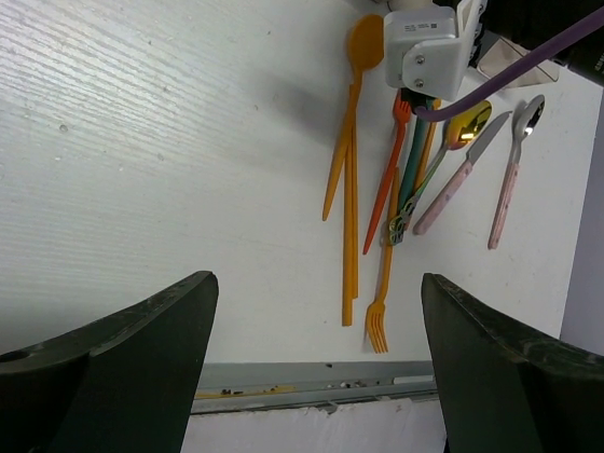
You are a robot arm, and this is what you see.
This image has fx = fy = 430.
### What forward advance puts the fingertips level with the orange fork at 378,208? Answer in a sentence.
The forward distance from the fingertips along the gripper's axis to the orange fork at 378,208 is 18.8 centimetres.

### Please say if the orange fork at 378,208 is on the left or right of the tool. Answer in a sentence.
Relative to the gripper, the orange fork at 378,208 is on the right.

